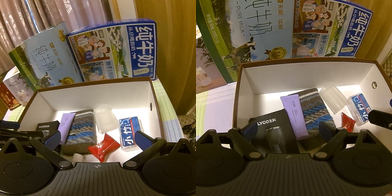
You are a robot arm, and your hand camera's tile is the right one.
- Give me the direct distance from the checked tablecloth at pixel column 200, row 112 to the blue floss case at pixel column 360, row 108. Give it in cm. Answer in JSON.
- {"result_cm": 45.6}
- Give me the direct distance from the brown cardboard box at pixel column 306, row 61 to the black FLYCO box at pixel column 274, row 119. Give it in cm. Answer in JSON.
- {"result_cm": 13.2}
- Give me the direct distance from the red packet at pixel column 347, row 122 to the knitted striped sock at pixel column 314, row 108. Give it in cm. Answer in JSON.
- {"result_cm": 9.3}
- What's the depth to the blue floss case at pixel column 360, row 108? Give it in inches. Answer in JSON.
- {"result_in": 9.9}
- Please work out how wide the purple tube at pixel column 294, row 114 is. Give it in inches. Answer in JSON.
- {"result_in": 1.3}
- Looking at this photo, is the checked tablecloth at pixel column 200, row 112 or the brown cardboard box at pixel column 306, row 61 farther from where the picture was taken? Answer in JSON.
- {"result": "checked tablecloth"}
